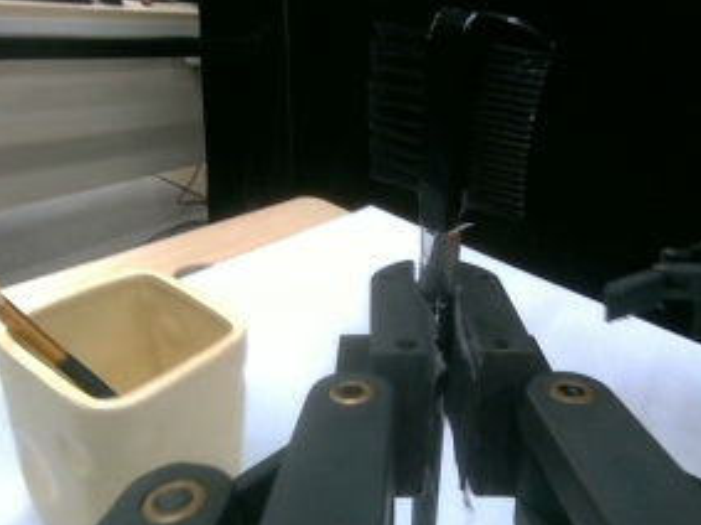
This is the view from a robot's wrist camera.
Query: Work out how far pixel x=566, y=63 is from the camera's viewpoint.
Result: About 105.2 centimetres
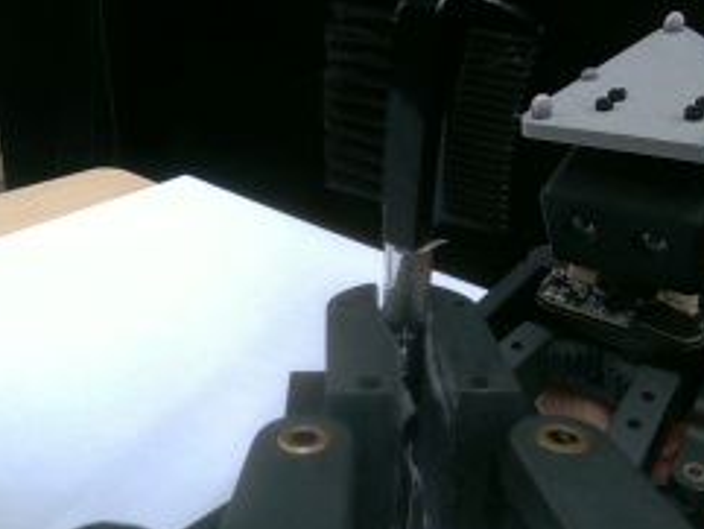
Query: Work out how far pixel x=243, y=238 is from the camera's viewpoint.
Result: About 52.3 centimetres
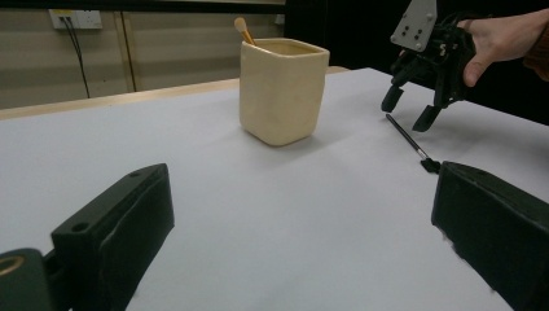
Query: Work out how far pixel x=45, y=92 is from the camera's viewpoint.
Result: About 116.3 centimetres
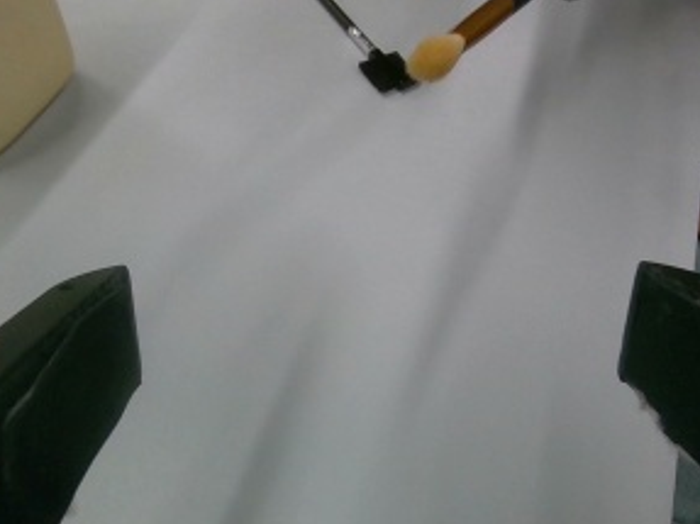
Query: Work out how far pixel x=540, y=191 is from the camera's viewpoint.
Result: About 24.8 centimetres
